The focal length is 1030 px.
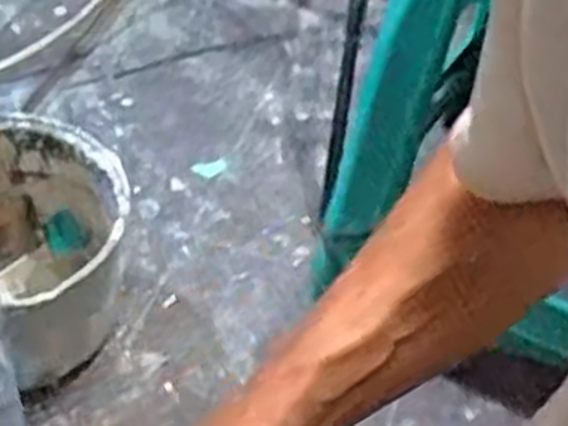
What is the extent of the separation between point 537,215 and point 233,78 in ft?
2.647

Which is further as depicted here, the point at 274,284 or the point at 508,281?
the point at 274,284

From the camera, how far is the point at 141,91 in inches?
48.47

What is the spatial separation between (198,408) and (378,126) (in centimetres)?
30.4

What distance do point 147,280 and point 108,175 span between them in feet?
0.449

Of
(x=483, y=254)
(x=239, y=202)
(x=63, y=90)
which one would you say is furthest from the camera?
(x=63, y=90)

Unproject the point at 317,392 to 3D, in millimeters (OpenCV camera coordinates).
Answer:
(15, 82, 469)

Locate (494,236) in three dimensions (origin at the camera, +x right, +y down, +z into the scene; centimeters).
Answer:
(10.0, 1.1, 49.2)

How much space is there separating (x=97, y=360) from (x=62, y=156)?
0.650 ft

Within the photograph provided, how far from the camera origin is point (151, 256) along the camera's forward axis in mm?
1034

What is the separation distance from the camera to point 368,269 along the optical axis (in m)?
0.497

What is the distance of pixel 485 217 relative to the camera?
1.602 ft

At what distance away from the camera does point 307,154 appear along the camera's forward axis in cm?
115.8

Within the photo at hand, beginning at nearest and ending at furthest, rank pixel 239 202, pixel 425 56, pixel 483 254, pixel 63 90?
pixel 483 254 < pixel 425 56 < pixel 239 202 < pixel 63 90

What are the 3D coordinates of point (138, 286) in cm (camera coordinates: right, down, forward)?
(-14.3, 7.2, 100.5)

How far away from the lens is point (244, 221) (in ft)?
3.537

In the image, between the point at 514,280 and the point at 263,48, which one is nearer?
the point at 514,280

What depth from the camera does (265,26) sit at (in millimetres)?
1339

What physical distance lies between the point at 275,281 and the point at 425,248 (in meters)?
0.545

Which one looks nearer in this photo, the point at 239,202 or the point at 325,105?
the point at 239,202

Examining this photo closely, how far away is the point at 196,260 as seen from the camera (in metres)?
1.039

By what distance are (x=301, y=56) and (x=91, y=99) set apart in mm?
277

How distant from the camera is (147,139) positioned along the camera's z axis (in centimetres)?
116.5
